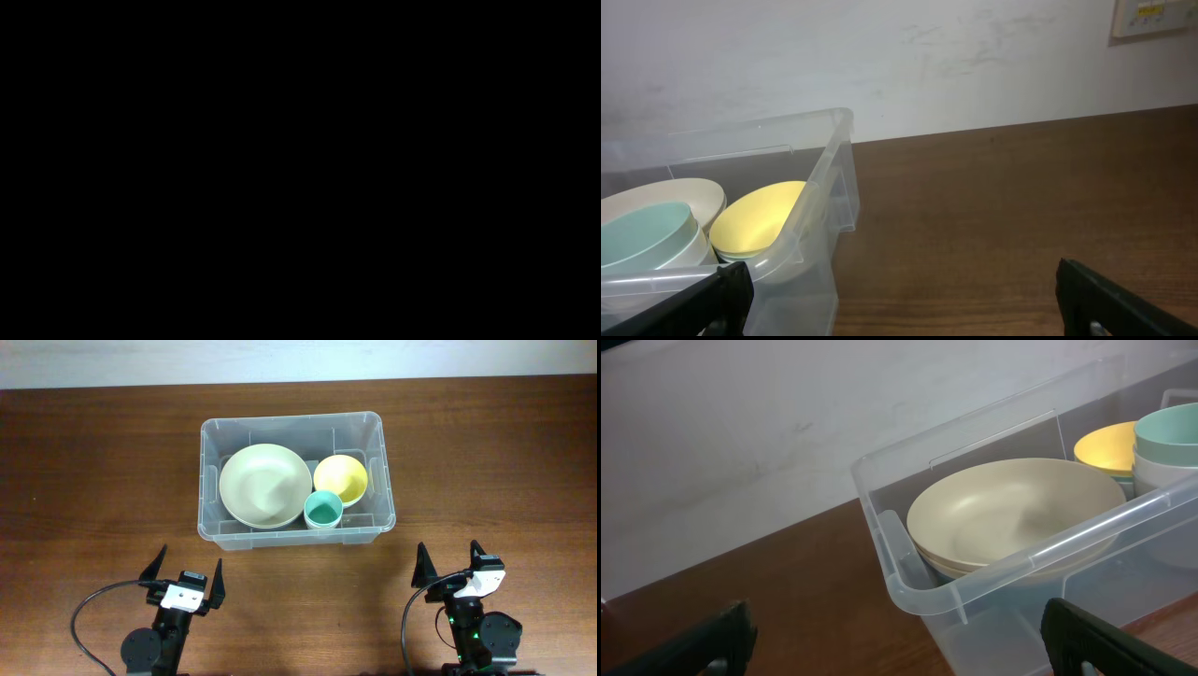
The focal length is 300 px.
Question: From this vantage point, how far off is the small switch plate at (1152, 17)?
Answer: I'd say 48.4 cm.

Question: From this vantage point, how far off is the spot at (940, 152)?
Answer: I'd say 54.9 cm.

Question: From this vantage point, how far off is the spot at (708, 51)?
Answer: I'd say 57.9 cm.

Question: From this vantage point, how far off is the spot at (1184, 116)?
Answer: I'd say 52.6 cm.

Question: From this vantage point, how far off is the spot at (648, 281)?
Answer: I'd say 17.0 cm.

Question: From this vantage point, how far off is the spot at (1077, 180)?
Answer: I'd say 41.4 cm.

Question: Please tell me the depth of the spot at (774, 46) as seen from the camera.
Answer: I'd say 56.5 cm.

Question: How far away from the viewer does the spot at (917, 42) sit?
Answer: I'd say 54.1 cm.

